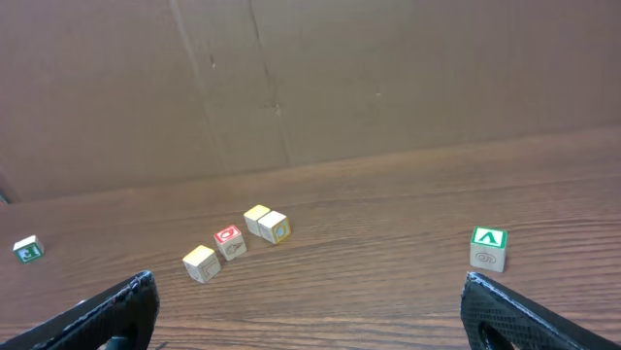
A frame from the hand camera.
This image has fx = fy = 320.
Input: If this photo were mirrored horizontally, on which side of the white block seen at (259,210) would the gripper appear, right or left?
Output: left
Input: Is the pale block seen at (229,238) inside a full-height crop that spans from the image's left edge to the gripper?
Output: yes
